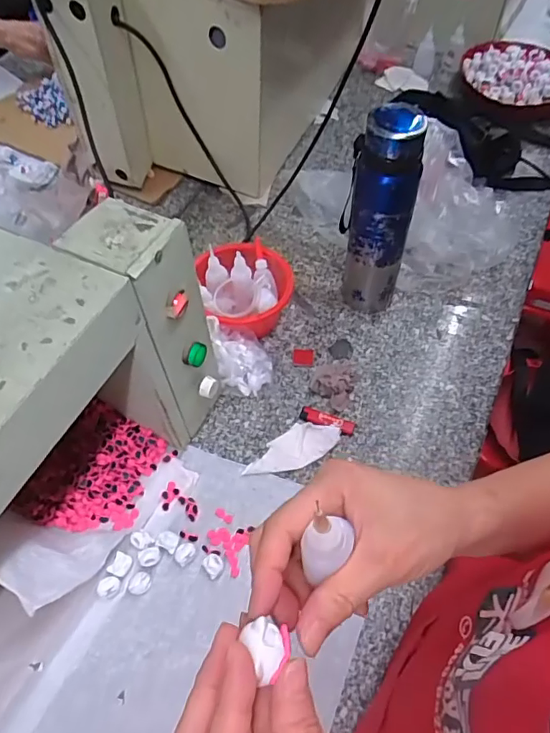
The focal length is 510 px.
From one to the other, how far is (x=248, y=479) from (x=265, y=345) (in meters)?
0.219

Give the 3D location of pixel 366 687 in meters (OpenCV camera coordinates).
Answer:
(0.096, 0.340, 0.486)

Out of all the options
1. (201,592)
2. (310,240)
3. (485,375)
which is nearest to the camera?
(201,592)

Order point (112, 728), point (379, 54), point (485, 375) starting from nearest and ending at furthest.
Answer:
1. point (112, 728)
2. point (485, 375)
3. point (379, 54)

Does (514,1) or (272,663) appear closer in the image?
(272,663)

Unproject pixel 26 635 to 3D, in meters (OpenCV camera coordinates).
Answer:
(-0.263, 0.287, 0.518)

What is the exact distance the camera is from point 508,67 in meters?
1.085

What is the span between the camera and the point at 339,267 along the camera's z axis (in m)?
0.860

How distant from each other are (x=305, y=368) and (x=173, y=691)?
0.444m

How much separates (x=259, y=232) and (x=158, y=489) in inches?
19.69

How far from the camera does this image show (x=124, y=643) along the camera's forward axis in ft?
1.718

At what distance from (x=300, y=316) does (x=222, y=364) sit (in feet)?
0.554

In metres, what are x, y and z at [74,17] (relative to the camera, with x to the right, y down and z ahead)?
(-0.262, -0.453, 0.772)

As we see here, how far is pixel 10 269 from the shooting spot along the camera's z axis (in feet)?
1.474

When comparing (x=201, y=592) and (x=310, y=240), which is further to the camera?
(x=310, y=240)

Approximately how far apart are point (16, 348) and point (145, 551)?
0.952 feet

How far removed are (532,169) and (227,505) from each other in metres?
0.846

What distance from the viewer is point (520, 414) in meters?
0.930

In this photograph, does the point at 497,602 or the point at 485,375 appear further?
the point at 485,375

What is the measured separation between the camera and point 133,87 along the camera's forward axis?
2.850 feet

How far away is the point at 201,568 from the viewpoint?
568 mm

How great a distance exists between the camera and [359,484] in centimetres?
23.3

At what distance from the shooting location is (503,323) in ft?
2.558
